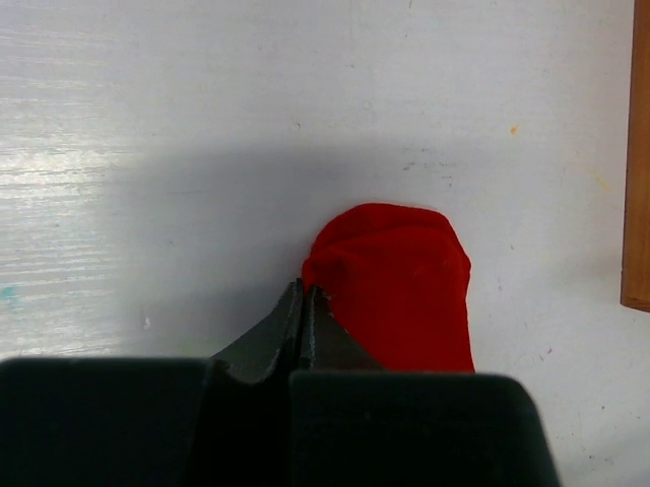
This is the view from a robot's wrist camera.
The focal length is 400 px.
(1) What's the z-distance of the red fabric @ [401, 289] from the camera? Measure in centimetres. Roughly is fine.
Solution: Maybe 16 cm.
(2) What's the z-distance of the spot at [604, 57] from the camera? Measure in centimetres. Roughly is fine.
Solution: Maybe 20 cm.
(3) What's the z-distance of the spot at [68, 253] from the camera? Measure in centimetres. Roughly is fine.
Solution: Maybe 12 cm.
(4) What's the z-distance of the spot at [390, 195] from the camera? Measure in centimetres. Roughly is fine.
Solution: Maybe 17 cm.
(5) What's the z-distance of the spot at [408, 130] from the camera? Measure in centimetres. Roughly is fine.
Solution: Maybe 16 cm.
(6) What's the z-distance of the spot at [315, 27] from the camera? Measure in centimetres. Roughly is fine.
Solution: Maybe 14 cm.
